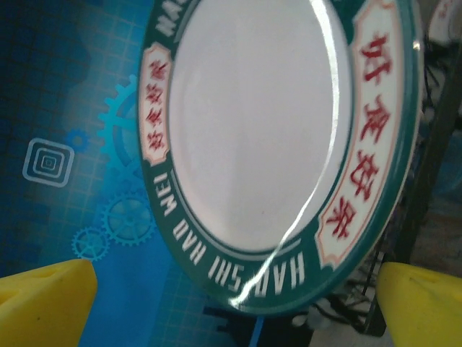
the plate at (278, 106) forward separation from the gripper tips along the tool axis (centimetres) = 7
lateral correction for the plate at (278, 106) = right
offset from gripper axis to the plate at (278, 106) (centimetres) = 2 to the right / 4 up
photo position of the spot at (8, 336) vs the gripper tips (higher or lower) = lower
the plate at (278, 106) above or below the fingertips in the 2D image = above
